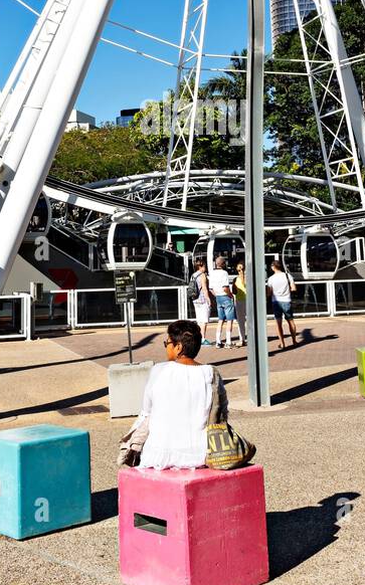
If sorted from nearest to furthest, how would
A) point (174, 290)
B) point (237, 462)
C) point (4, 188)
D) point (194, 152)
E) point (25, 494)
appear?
1. point (237, 462)
2. point (25, 494)
3. point (4, 188)
4. point (174, 290)
5. point (194, 152)

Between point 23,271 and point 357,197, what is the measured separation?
1573 cm

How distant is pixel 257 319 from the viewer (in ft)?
38.5

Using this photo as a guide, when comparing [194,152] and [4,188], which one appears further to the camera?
[194,152]

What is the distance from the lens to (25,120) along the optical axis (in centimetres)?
1784

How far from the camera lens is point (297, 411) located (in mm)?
12154

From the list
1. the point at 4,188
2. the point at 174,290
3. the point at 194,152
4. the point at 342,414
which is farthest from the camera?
the point at 194,152

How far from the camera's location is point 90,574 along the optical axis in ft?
19.8

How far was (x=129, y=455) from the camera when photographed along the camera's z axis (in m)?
5.76

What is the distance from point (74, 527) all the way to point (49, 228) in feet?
71.9

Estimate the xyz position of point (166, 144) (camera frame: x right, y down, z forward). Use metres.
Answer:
(-1.03, -9.48, 56.91)

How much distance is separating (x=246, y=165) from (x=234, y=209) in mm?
23222

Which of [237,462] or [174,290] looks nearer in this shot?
[237,462]

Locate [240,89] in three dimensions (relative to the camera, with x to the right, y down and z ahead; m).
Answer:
(3.46, -12.00, 52.36)

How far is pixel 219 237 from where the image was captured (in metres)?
31.1

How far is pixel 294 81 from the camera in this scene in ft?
172

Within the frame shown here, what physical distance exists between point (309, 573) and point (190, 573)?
901mm

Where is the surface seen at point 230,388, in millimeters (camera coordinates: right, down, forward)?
(723, 1398, 13779)

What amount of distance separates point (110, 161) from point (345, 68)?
35.8 m

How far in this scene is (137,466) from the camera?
5.83 meters

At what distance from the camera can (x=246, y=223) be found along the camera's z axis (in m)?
12.3

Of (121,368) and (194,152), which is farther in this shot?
(194,152)

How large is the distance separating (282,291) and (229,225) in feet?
37.3
